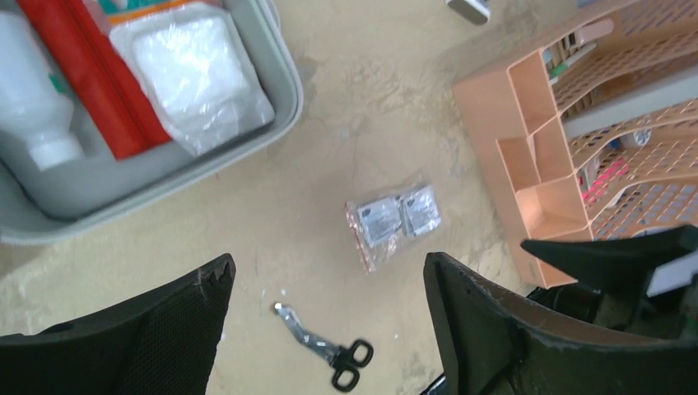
Prompt: How far apart are point (370, 99) and point (351, 310) in real space, point to point?
1. 15 cm
2. 40 cm
3. 25 cm
4. 65 cm
Response: 3

Prompt: distance camera point (351, 310)
1. 21 cm
2. 41 cm
3. 80 cm
4. 11 cm
Response: 2

Prompt: Next: point (559, 162) or point (295, 356), which is closer to the camera?
1. point (559, 162)
2. point (295, 356)
Response: 2

Prompt: Work out how far point (489, 127) is from the camera's viewpoint.
1. 23 cm
2. 45 cm
Response: 2

Prompt: I'm trying to figure out if point (675, 268) or point (370, 99) is closer to the camera. Which?
1. point (370, 99)
2. point (675, 268)
Response: 2

Prompt: What distance separates point (547, 261) from the camera?
1. 15 cm
2. 31 cm
3. 21 cm
4. 45 cm
Response: 2

Prompt: Between point (675, 268) and point (559, 162), what's the distance?
1. 14 cm
2. 25 cm
Response: 2

Prompt: Measure point (547, 261) to point (295, 356), straight line.
1. 12 cm
2. 27 cm
3. 18 cm
4. 42 cm
Response: 2

